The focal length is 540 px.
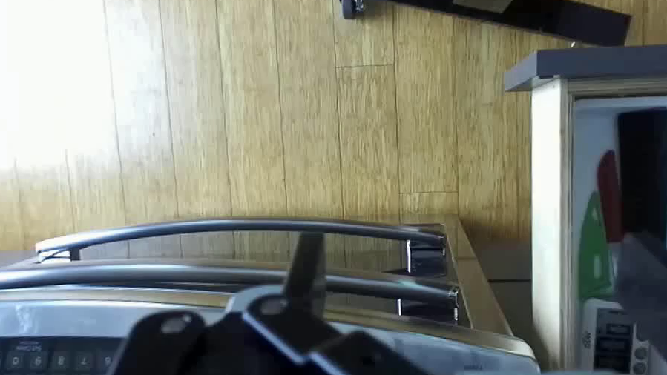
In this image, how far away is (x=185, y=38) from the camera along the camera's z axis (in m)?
1.357

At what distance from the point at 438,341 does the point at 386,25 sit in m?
1.019

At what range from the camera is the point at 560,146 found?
1.561 feet

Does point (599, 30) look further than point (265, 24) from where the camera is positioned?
No

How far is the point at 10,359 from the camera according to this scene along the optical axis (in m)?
0.442

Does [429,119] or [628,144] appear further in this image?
[429,119]

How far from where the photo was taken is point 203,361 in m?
0.107

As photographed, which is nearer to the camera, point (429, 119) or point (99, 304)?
point (99, 304)

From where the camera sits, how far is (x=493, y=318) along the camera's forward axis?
51.4 centimetres

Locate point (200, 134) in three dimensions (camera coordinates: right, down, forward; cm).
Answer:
(-32.7, -13.1, 137.5)

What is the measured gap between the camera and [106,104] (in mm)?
1405

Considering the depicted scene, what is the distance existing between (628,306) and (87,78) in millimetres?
1468

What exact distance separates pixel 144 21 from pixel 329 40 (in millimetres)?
460

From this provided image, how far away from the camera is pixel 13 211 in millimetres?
1477

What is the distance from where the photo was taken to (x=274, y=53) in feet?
4.353

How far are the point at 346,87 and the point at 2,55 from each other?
0.877 meters

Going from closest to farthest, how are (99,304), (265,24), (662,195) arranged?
1. (99,304)
2. (662,195)
3. (265,24)

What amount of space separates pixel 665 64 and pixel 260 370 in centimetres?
44.1

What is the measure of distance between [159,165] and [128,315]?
1.025 metres

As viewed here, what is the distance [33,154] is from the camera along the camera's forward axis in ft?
4.761

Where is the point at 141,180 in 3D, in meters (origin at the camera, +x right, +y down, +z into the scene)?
(-0.484, -0.017, 1.412)

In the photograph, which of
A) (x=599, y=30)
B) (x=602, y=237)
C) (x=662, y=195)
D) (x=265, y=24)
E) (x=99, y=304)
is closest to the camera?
(x=99, y=304)

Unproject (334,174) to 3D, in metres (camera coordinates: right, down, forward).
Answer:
(0.005, -0.031, 1.332)
